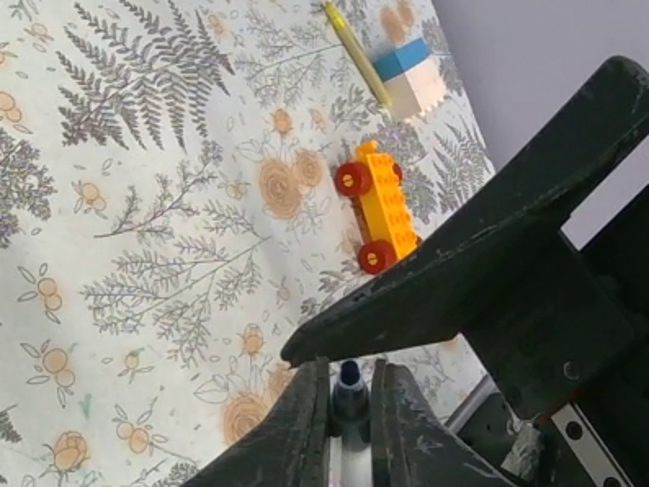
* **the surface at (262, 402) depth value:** 44 cm
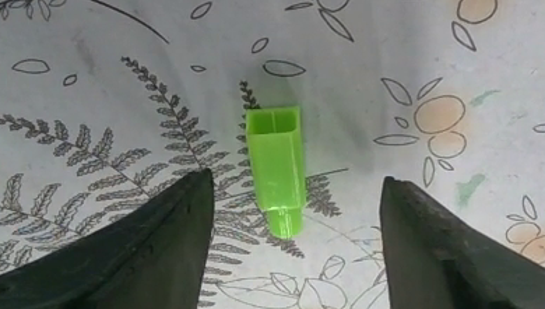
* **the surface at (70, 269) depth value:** 9 cm
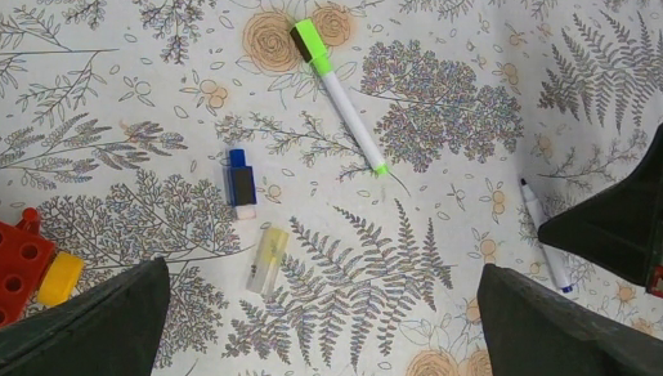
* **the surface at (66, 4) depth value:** 30 cm
